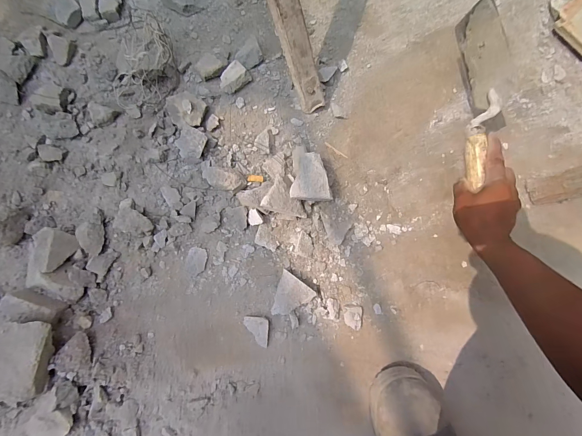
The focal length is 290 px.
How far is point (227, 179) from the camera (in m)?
0.467
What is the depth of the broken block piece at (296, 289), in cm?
46.3
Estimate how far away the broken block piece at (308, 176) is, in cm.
44.5
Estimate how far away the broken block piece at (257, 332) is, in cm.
46.3
